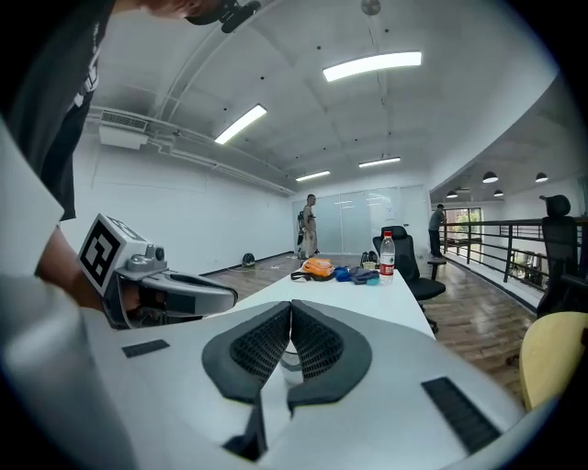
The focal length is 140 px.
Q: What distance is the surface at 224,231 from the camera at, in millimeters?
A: 3794 mm
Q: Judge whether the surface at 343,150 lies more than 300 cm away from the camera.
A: Yes
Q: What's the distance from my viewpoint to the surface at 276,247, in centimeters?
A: 565 cm
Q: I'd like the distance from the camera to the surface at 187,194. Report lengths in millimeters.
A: 2935 mm
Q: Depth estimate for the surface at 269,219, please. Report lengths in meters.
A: 5.42 m
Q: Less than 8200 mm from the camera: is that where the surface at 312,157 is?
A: Yes
